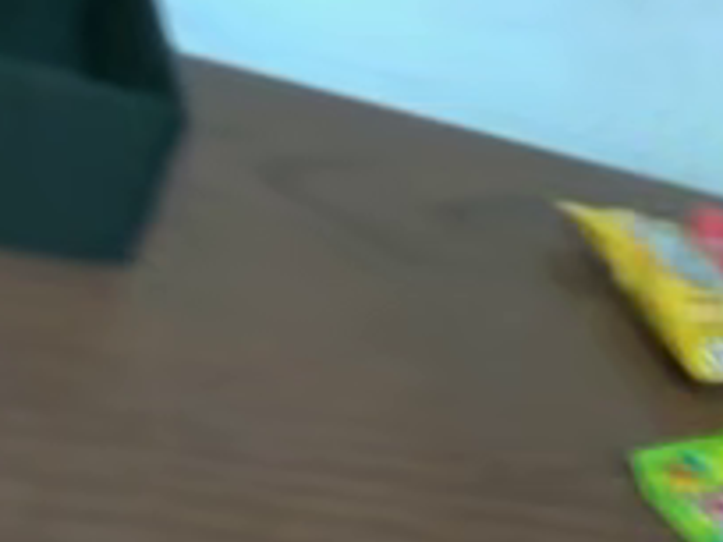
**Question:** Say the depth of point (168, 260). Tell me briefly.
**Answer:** In camera coordinates, point (168, 260) has a depth of 20.7 inches.

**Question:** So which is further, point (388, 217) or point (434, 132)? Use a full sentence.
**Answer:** As for point (388, 217) and point (434, 132), the farther away is point (434, 132).

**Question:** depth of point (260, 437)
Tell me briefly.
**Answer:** The depth of point (260, 437) is 18.2 inches.

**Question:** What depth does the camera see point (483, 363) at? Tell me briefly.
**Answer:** The photo places point (483, 363) at a depth of 22.0 inches.

